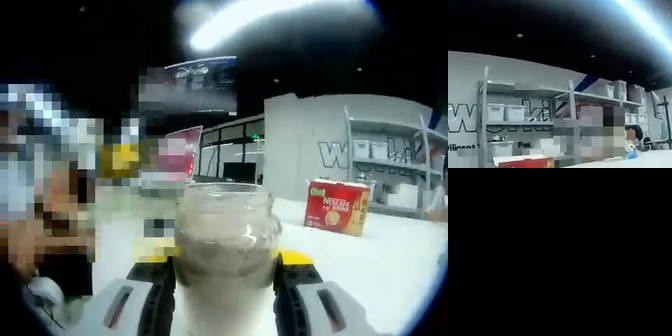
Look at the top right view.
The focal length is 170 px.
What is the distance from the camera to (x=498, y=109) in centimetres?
226.9

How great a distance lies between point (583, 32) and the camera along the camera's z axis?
291.8 cm

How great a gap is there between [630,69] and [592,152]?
3.319m

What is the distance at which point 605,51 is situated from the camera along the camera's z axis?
11.532ft

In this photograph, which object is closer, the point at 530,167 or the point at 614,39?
the point at 530,167

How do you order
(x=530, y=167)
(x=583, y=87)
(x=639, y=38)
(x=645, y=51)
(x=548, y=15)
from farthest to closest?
(x=583, y=87)
(x=645, y=51)
(x=639, y=38)
(x=548, y=15)
(x=530, y=167)

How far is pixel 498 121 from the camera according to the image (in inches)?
86.01

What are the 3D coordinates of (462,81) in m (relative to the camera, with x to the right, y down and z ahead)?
(-1.642, -0.123, 2.566)

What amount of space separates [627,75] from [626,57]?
1062mm

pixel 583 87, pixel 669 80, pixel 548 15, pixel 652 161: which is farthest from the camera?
pixel 669 80

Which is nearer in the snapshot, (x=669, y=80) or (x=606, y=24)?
(x=606, y=24)

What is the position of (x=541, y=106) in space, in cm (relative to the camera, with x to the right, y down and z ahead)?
(-35.8, 43.8, 331.1)

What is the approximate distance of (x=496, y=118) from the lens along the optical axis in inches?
87.25

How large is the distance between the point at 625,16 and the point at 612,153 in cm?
213.4

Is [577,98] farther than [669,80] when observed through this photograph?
No

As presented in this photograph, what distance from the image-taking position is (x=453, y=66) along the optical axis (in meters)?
2.534

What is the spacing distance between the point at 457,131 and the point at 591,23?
274.0 cm

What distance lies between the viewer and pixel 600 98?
11.714 feet

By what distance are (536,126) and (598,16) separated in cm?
218.9

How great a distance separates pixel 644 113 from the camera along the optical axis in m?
4.663

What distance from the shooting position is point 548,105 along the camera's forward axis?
3415 mm

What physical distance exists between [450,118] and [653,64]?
467.8cm

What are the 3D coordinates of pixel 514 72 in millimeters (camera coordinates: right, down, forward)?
(-869, -238, 3194)
